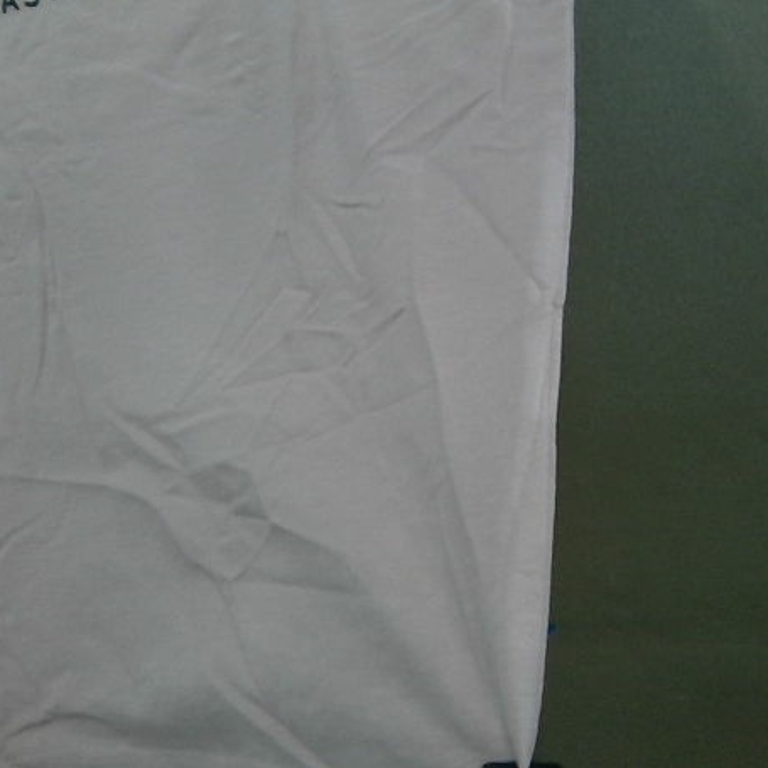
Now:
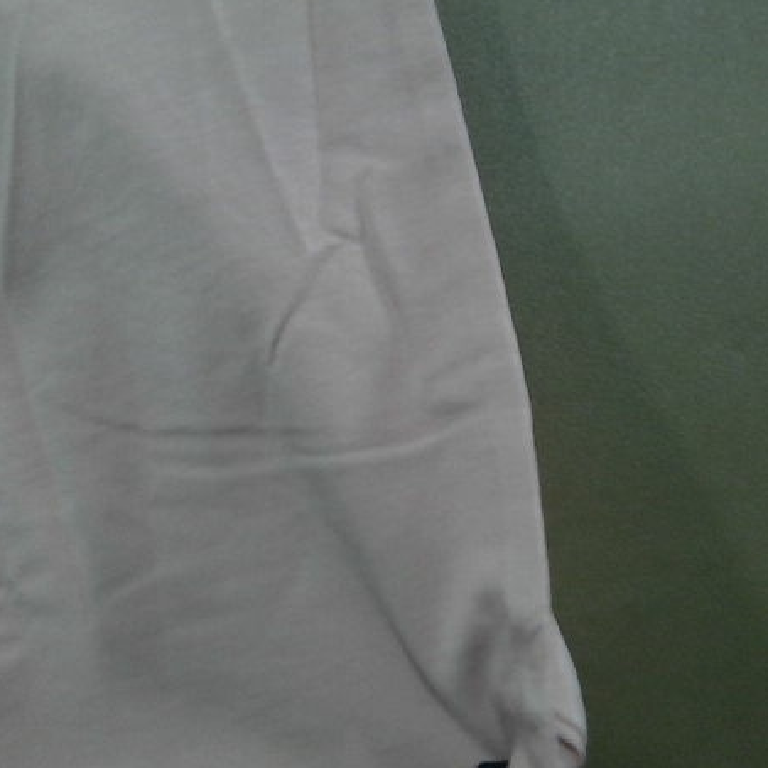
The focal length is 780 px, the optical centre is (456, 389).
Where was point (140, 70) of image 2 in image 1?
out of view
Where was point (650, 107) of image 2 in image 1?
out of view
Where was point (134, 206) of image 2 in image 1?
out of view
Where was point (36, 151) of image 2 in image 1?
out of view
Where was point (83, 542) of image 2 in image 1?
out of view
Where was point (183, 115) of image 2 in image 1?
out of view
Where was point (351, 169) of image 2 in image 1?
out of view
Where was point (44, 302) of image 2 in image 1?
out of view
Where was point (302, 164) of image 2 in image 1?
out of view
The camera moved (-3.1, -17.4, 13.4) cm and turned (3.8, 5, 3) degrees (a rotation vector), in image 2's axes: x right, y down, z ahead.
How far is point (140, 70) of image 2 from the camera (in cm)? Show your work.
In image 1: out of view, so can't triangulate
Estimated depth ≈ 17.2 cm
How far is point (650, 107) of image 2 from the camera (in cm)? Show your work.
In image 1: out of view, so can't triangulate
Estimated depth ≈ 16.0 cm
